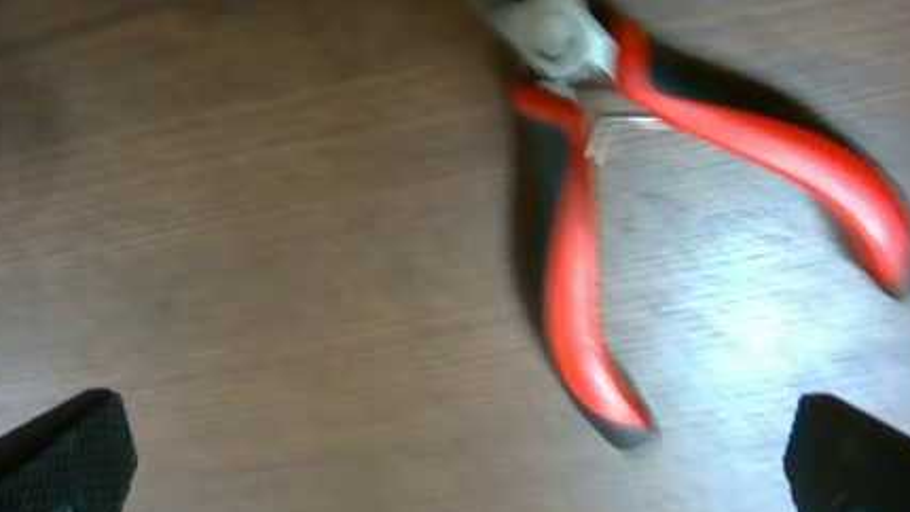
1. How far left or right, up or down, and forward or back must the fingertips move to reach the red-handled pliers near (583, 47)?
right 2.1 centimeters, up 4.3 centimeters and forward 4.0 centimeters
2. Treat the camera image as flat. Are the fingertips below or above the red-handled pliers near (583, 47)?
below
